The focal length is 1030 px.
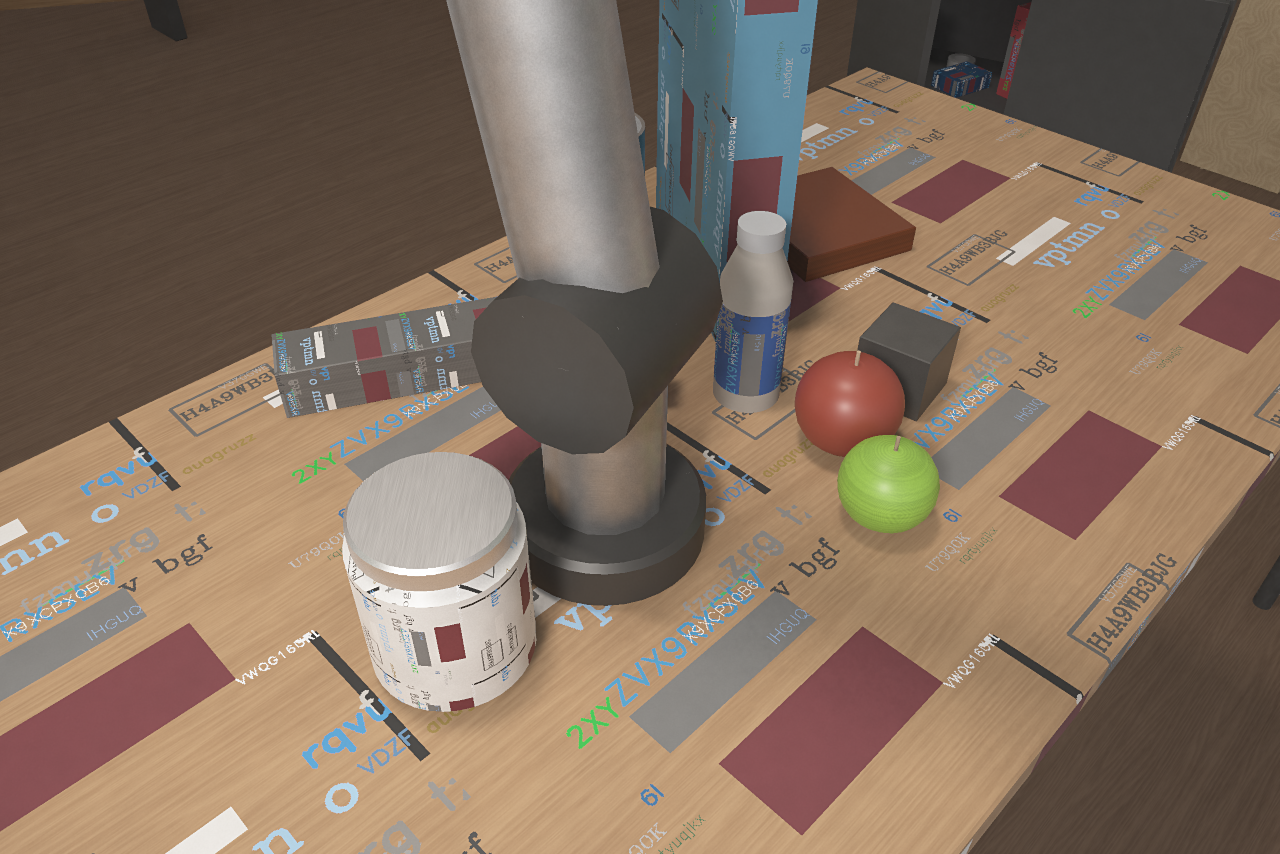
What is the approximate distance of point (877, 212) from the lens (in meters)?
0.872

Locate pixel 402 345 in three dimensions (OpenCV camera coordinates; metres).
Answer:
(-0.163, -0.056, 0.703)

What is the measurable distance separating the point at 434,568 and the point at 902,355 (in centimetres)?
36.3

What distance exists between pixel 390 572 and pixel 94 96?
10.521 feet

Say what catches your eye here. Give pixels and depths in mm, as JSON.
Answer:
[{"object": "block", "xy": [913, 353], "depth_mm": 678}]

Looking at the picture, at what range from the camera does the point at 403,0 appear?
3.710m

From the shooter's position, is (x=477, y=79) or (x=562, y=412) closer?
(x=477, y=79)

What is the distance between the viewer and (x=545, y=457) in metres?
0.564

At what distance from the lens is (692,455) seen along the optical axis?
26.69 inches

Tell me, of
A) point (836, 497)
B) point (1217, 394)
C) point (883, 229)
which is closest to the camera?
point (836, 497)

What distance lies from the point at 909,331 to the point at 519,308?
1.076 ft

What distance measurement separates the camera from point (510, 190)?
0.453 metres

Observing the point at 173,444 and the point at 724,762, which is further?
the point at 173,444

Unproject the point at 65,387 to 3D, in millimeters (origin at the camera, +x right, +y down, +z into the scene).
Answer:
(-1144, -79, 2042)

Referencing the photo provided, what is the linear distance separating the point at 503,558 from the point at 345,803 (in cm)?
14.1

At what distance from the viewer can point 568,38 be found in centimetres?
40.9

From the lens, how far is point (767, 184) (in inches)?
27.24

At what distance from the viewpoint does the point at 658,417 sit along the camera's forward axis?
0.541 metres
